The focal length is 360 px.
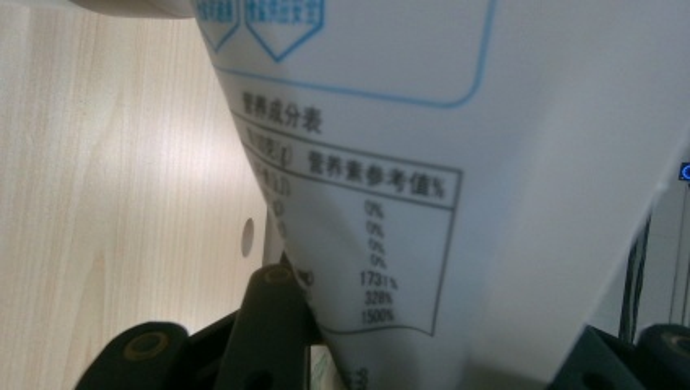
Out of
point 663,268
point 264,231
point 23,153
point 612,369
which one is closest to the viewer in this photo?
point 612,369

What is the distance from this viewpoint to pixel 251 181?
0.44 m

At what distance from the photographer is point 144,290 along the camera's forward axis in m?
0.23

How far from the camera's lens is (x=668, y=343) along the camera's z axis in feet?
0.21

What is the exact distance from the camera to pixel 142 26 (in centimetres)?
19.6

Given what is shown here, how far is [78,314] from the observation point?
170 mm

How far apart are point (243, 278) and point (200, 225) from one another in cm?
16.0

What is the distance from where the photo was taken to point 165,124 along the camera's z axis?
0.23 meters

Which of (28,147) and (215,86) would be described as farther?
(215,86)

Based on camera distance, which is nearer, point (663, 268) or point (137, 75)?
point (137, 75)

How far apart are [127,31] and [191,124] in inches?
3.41

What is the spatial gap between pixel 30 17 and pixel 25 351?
13.2 centimetres

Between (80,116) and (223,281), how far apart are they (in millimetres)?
248

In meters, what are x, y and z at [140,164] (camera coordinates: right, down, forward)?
(-0.120, -0.018, 0.208)

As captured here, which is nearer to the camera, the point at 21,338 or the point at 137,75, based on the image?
the point at 21,338

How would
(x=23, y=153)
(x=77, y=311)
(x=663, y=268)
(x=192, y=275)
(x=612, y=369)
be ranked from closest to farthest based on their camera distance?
1. (x=612, y=369)
2. (x=23, y=153)
3. (x=77, y=311)
4. (x=192, y=275)
5. (x=663, y=268)

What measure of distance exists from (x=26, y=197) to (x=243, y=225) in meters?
0.28

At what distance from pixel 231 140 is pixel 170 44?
136mm

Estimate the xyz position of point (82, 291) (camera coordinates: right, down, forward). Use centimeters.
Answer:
(-12.8, 4.7, 17.1)

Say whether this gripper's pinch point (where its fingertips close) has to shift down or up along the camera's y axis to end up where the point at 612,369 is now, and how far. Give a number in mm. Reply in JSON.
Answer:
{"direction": "down", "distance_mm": 22}

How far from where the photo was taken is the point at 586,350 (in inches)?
2.45

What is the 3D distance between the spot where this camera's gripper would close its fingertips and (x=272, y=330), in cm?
5.5

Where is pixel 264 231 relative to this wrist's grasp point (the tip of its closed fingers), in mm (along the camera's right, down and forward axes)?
(-127, 48, 412)

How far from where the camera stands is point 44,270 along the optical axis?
0.15 metres

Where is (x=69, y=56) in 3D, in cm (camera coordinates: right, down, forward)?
(-11.7, -5.9, 15.0)

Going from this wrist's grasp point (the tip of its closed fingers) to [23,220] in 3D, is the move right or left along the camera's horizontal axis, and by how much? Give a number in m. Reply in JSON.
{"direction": "left", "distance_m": 0.133}

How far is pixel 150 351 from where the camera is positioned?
61 millimetres
